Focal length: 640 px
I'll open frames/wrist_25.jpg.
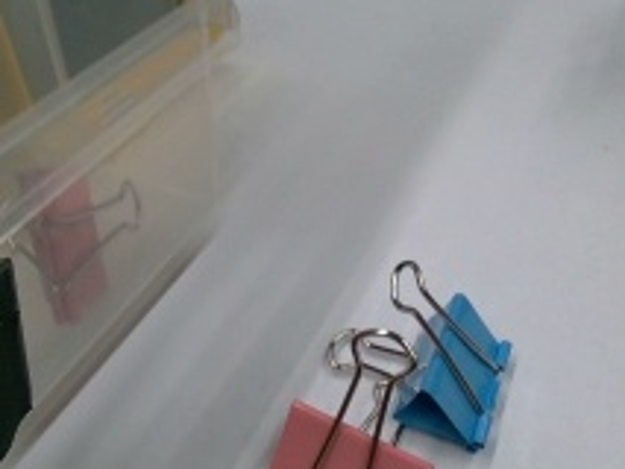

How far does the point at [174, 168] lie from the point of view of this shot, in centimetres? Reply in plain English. Looks like 20.1 centimeters.
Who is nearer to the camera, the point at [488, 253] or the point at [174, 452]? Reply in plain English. Going with the point at [174, 452].
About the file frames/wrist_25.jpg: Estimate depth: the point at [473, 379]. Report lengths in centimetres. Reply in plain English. It's 19.4 centimeters away.
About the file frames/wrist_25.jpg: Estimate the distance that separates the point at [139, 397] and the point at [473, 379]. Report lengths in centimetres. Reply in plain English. 10.5 centimeters
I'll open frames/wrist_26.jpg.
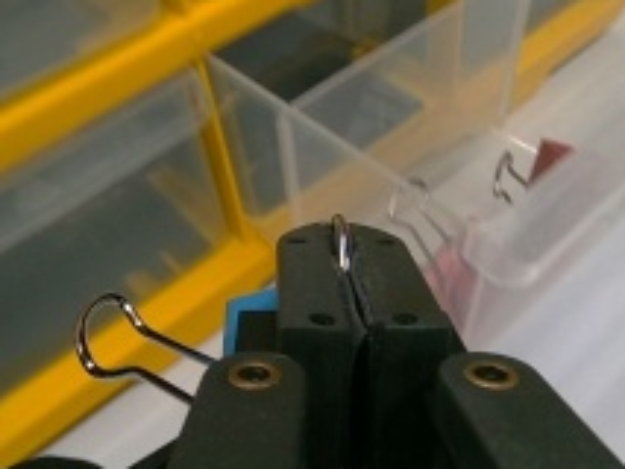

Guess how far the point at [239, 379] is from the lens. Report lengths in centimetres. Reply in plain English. 7.5 centimeters, roughly.
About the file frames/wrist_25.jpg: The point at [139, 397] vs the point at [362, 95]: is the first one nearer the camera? yep
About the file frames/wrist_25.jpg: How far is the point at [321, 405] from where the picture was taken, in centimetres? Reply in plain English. Looks like 19.7 centimeters.
